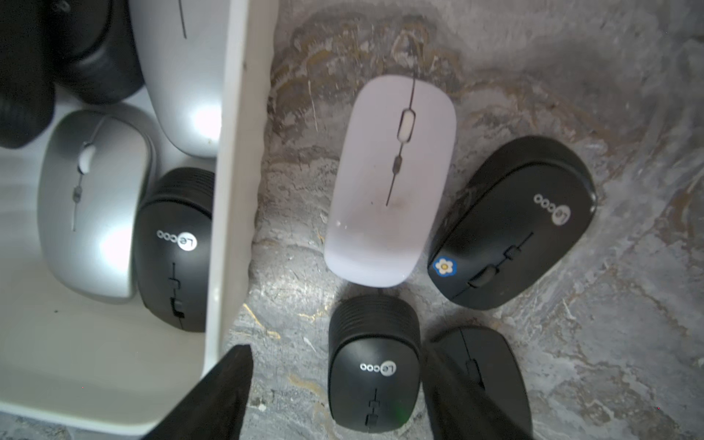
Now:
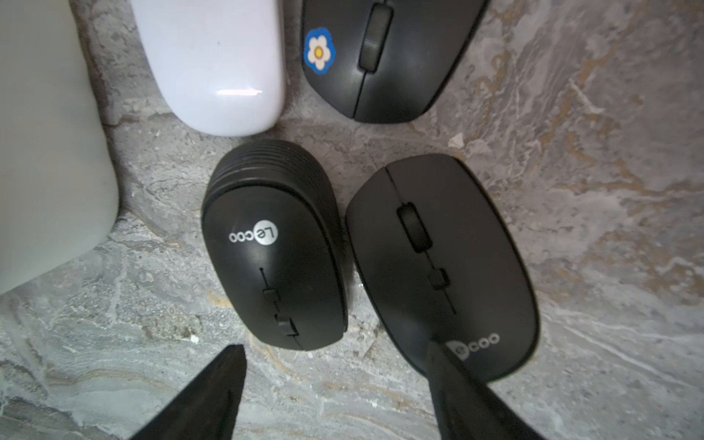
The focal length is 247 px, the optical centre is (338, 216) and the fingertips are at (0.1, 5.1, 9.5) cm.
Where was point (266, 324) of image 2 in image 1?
[356, 416]
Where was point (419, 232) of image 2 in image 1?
[477, 378]
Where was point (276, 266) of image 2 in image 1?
[386, 388]
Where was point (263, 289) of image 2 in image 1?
[370, 400]
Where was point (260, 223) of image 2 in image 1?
[387, 362]
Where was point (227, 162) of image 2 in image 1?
[363, 310]
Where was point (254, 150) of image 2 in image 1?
[383, 305]
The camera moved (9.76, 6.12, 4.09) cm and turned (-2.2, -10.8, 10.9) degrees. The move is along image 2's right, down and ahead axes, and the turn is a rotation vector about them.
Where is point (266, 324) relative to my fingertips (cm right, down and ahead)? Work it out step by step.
Match in image 1: (356, 416)
Lens distortion: small
With the camera's turn undone = (356, 416) rotated by (2.2, 10.8, -10.9) degrees = (440, 398)
Shift in x = 440 − 266 = 174 px
Pixels from centre = 440 − 338 = 102 px
Depth = (focal length × move right − pixels from centre × move ahead) ÷ shift = (247 × 9.76 − 102 × 4.09) ÷ 174 = (2410.72 − 417.18) ÷ 174 = 1993.54 ÷ 174 = 11.5 cm
Right of the camera ≈ -3.3 cm
Down from the camera ≈ 4.6 cm
Offset = (right, down, depth) − fingertips = (-3.3, 4.6, 11.5) − (0.1, 5.1, 9.5) = (-3.4, -0.5, 2.0) cm
Between the fingers? no
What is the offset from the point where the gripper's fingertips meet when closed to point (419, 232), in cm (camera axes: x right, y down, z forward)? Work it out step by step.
Match in image 1: (477, 378)
Lens distortion: small
With the camera's turn undone = (477, 378) rotated by (2.2, 10.8, -10.9) degrees = (575, 351)
Shift in x = 575 − 419 = 156 px
Pixels from centre = 575 − 338 = 237 px
Depth = (focal length × move right − pixels from centre × move ahead) ÷ shift = (247 × 9.76 − 237 × 4.09) ÷ 156 = (2410.72 − 969.33) ÷ 156 = 1441.39 ÷ 156 = 9.2 cm
Right of the camera = (x − centre x) × depth ÷ focal length = (419 − 338) × 9.2 ÷ 247 = 3.0 cm
Down from the camera = (y − centre y) × depth ÷ focal length = (232 − 216) × 9.2 ÷ 247 = 0.6 cm
Offset = (right, down, depth) − fingertips = (3.0, 0.6, 9.2) − (0.1, 5.1, 9.5) = (2.9, -4.5, -0.3) cm
Between the fingers? no
